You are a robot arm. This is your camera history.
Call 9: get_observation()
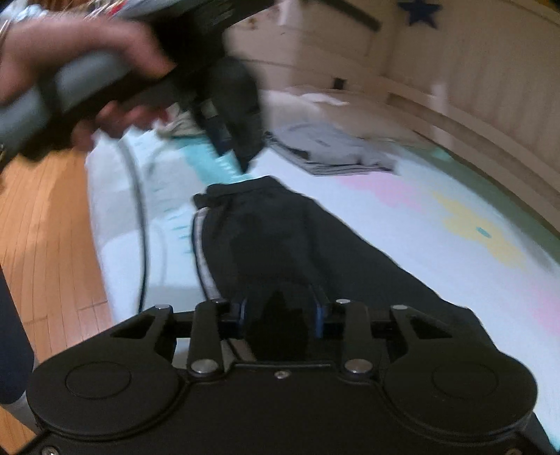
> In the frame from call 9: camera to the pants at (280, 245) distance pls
roughly 12.5 inches
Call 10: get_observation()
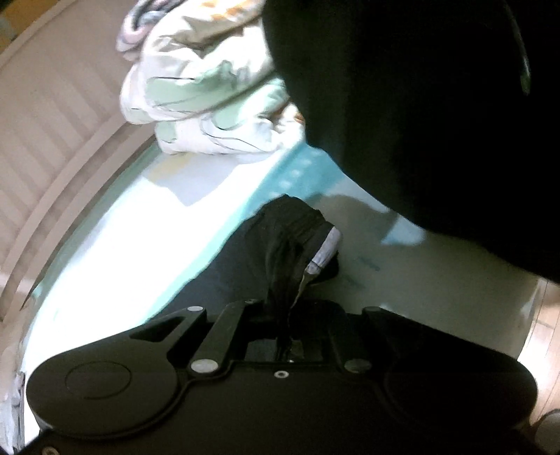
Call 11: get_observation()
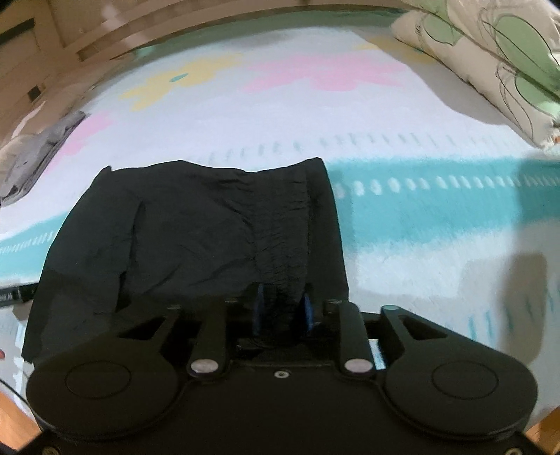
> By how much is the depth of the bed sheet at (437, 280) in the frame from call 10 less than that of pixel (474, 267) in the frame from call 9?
10.1 inches
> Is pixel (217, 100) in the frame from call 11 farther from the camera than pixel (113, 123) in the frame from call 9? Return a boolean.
true
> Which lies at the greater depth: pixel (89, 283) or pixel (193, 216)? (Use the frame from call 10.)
pixel (89, 283)
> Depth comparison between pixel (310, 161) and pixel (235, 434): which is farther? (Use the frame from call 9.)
pixel (310, 161)
